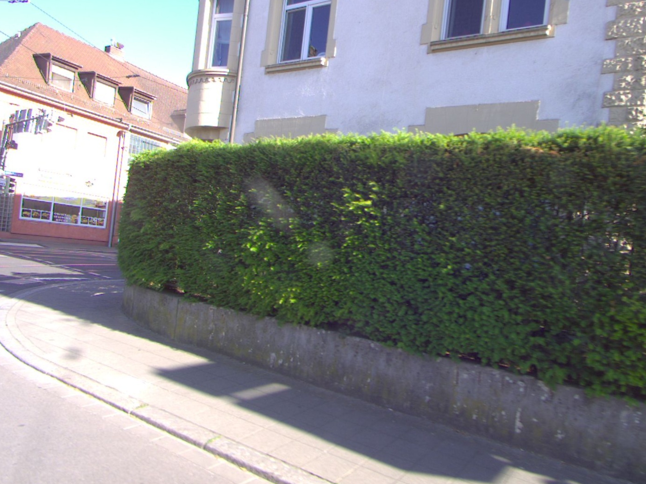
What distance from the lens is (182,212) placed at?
626 centimetres

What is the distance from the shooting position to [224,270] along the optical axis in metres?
5.59

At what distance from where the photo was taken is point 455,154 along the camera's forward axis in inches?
166

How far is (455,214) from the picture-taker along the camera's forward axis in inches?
155

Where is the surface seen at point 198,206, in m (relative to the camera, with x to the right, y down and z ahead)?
(-1.54, -0.43, 5.95)

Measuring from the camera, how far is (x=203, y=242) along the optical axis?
5861 millimetres

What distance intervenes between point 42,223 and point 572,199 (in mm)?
29494

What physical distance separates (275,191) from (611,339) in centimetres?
358

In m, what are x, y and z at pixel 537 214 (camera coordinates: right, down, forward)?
(1.75, -0.22, 3.56)

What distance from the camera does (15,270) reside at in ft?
43.4

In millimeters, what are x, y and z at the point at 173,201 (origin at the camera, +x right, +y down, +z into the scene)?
(-2013, -532, 6549)

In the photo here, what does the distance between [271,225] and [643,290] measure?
11.9ft

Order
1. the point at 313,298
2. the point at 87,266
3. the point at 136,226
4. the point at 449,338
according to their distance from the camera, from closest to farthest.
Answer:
the point at 449,338
the point at 313,298
the point at 136,226
the point at 87,266

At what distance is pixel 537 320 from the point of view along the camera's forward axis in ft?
11.5

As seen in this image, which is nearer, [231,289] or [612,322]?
[612,322]

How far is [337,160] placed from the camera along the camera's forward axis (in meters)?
4.89

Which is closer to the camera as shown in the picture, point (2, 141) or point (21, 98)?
point (2, 141)

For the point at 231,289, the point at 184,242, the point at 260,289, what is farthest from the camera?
the point at 184,242

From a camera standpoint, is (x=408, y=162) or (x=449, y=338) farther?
(x=408, y=162)

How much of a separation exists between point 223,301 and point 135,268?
203 centimetres

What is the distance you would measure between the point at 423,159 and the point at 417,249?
0.86m

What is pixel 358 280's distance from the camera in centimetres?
447

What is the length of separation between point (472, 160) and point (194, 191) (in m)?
3.71
